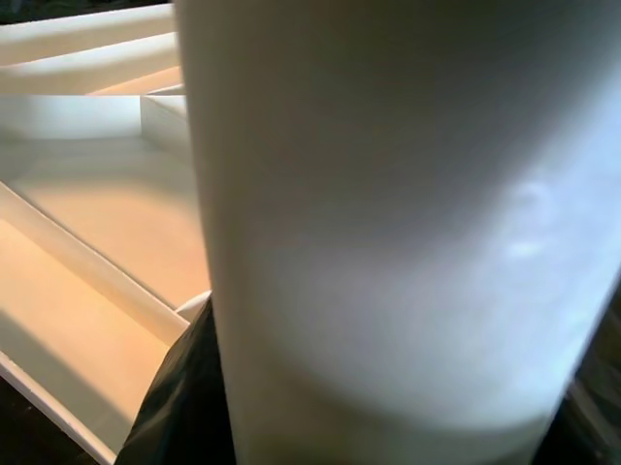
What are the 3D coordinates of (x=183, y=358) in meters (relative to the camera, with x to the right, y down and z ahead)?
(-0.020, 0.021, 0.063)

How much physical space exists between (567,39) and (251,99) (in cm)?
3.5

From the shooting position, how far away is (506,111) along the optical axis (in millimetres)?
43

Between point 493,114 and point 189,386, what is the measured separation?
0.182ft

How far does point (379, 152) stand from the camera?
0.046m

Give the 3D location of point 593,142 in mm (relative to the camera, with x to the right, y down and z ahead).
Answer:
(32, -10, 45)

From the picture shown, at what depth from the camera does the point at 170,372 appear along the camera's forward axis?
2.44 inches

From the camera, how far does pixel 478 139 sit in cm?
4.3

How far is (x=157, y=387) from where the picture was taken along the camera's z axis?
61mm

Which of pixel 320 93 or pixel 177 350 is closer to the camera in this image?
pixel 320 93

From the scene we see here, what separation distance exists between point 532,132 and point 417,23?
1.7cm

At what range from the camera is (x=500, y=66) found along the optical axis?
41mm

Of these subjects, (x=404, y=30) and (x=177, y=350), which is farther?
(x=177, y=350)

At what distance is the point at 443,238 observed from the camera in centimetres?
4.8

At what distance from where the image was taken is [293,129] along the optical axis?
47 mm

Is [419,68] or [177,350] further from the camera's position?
[177,350]

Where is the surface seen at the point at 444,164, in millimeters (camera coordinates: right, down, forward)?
(15, -7, 45)

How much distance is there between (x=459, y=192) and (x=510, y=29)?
18mm

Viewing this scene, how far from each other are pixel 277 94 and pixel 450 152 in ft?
0.070

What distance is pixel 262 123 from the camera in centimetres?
4.8
